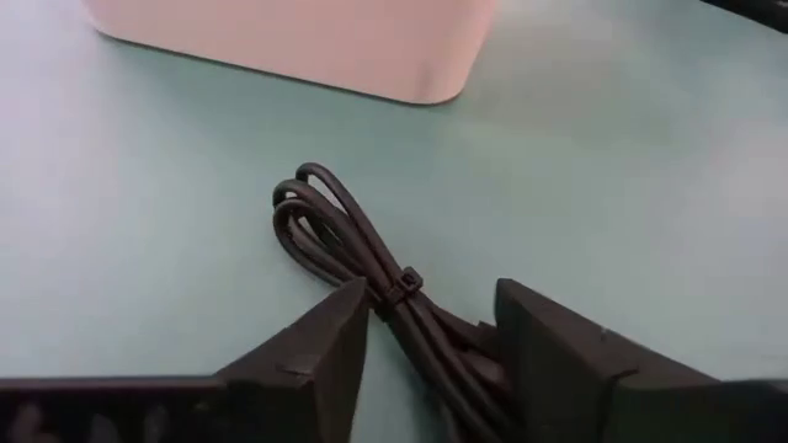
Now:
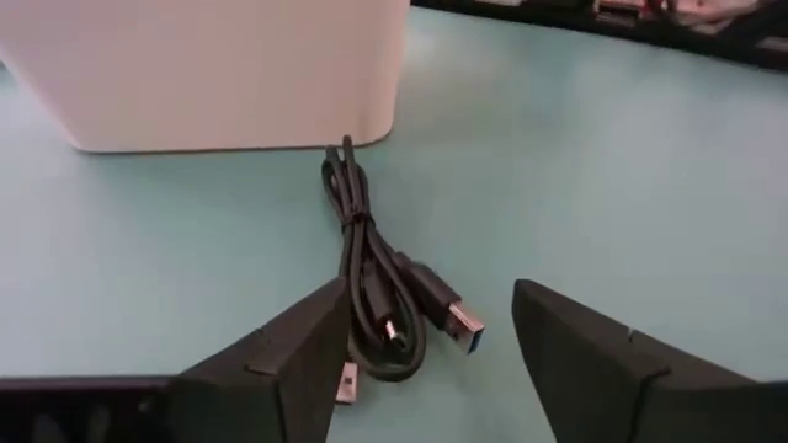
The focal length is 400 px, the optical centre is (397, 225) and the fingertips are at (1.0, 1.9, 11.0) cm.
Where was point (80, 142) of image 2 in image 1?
[100, 22]
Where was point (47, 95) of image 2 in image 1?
out of view
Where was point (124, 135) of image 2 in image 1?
[148, 26]
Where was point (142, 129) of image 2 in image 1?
[167, 23]
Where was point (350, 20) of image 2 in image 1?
out of view
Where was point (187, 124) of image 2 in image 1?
[219, 29]
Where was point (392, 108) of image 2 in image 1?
[466, 71]
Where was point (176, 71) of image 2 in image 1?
out of view
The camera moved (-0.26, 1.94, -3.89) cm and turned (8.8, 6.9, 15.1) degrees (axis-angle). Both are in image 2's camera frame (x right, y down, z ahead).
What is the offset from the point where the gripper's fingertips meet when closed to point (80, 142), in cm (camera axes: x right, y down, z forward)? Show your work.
Match in image 1: (100, 22)
Lens distortion: small
Corrected for the turn = (100, 22) rotated by (-8.8, -6.9, -15.1) degrees = (-3, 169)
Shift in x = -3 - 80 = -83 px
Pixels from centre = -3 - 397 = -400 px
Depth = (focal length · move right - pixels from centre · move ahead) / shift = (400 · (-0.26) - (-400) · (-3.89)) / (-83) = (-104 - 1556) / (-83) = -1660 / (-83) = 20.0 cm
Right of the camera ≈ -16.1 cm
Down from the camera ≈ -4.2 cm
From the fingertips = (right, down, depth) - fingertips = (-16.1, -4.2, 20.0) - (1.0, 1.9, 11.0) = (-17.1, -6.1, 9.0) cm
Between the fingers? no
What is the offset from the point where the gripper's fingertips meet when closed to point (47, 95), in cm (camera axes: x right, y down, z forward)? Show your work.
Match in image 1: out of view, so can't triangulate
Estimated depth ≈ 18.3 cm
Right of the camera ≈ -16.3 cm
Down from the camera ≈ -6.0 cm
From the fingertips = (right, down, depth) - fingertips = (-16.3, -6.0, 18.3) - (1.0, 1.9, 11.0) = (-17.3, -7.9, 7.3) cm
Between the fingers? no
